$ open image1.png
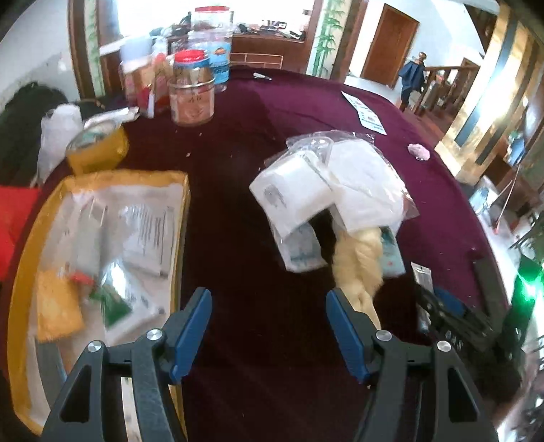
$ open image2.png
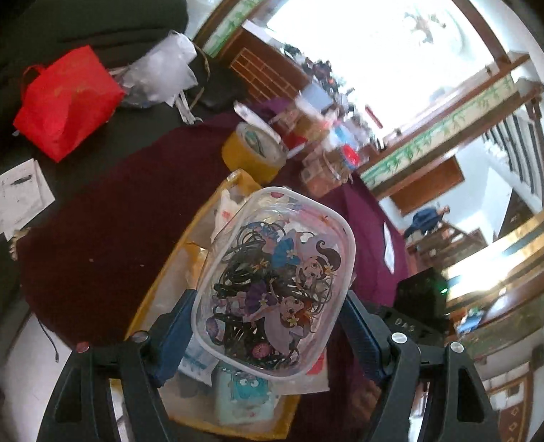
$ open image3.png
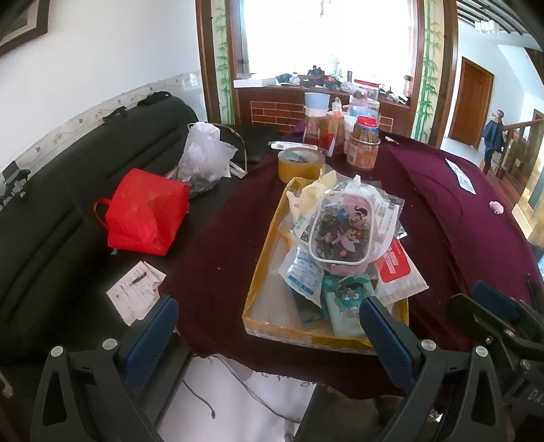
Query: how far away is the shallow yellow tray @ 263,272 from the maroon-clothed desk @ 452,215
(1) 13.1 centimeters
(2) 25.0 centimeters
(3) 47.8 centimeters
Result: 3
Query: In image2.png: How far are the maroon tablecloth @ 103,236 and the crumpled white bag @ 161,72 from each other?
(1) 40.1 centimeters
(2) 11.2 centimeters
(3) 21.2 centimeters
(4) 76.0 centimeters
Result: 4
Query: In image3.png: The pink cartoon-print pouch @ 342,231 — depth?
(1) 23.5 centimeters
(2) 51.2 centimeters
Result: 1
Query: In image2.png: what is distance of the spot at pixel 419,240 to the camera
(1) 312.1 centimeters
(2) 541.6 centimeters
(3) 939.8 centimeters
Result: 1
